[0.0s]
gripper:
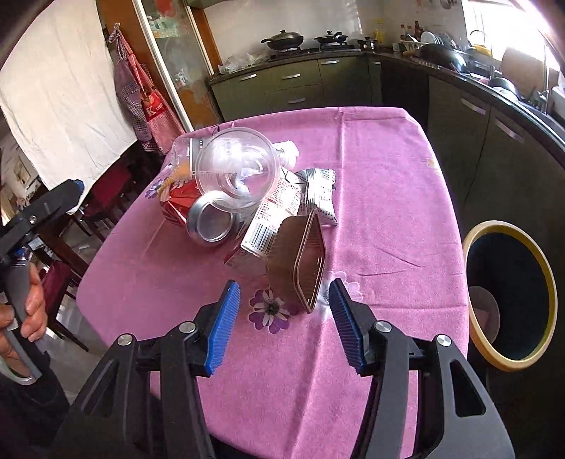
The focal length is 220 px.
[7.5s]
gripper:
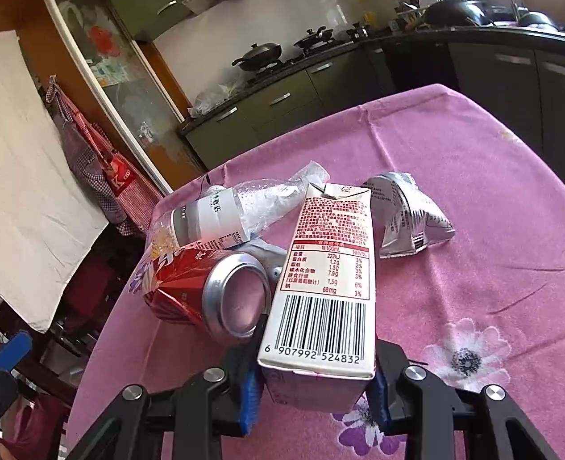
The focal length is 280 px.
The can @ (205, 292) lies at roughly 15.5 cm from the camera.
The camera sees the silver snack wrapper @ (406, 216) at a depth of 16.2 cm.
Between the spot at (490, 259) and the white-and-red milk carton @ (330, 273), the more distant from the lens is the spot at (490, 259).
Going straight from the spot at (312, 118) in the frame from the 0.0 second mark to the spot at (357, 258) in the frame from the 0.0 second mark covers 34.2 cm.
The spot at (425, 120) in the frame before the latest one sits 76.5 cm from the camera.
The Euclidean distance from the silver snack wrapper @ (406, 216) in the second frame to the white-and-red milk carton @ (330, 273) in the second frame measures 8.7 cm.
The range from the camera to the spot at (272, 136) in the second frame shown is 169.5 cm.
